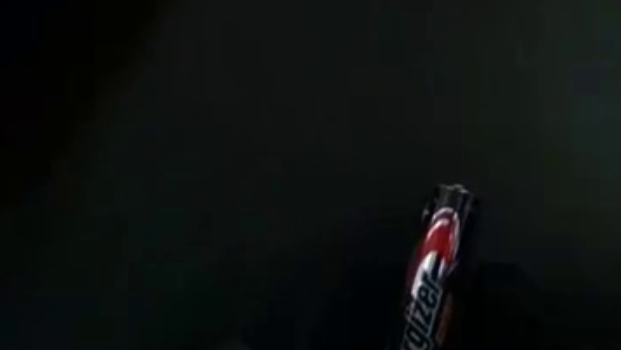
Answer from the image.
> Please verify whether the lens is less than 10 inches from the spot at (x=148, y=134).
yes
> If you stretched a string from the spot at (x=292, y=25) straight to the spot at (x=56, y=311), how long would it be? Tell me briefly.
Best guess: 2.9 inches.
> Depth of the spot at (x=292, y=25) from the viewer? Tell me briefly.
4.6 inches or so.
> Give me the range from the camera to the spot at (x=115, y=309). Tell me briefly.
Around 4.4 inches.
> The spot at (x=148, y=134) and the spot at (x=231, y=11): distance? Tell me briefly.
Estimated: 1.2 inches.
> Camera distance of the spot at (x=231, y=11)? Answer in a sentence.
I'd estimate 4.7 inches.
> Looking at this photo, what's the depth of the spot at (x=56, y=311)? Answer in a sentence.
Its depth is about 4.5 inches.
